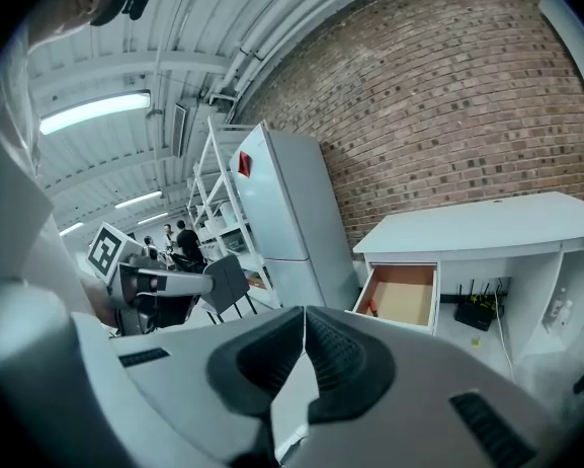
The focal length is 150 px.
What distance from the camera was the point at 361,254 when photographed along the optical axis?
129.1 cm

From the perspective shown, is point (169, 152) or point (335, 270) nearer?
point (335, 270)

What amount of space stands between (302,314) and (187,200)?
6303mm

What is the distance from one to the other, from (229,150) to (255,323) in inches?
69.74

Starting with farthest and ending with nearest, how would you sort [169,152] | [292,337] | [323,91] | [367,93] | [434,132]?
[169,152] > [323,91] > [367,93] > [434,132] > [292,337]

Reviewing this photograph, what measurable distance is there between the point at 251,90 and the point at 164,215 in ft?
16.882

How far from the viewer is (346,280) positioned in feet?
4.009

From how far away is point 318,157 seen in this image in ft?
3.688

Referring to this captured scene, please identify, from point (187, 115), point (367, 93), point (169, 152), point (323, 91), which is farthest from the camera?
point (169, 152)

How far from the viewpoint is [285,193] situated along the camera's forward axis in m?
0.867

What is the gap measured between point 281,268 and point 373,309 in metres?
0.704

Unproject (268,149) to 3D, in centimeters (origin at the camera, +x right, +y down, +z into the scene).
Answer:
(-13.8, -48.0, 80.2)

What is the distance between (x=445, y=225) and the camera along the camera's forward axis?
50.9cm

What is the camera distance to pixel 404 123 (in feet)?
2.306

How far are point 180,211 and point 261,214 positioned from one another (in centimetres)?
565.1

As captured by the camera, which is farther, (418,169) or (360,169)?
(360,169)

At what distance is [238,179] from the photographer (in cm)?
113.0

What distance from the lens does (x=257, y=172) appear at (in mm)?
932

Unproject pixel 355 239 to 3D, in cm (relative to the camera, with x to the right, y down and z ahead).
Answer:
(56.8, 5.2, 129.3)

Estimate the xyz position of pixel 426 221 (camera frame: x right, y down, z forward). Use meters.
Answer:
(0.714, -0.064, 0.641)

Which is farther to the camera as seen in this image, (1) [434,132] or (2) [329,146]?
(2) [329,146]

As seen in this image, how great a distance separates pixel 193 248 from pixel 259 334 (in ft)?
13.317

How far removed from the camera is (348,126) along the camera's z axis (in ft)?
3.205
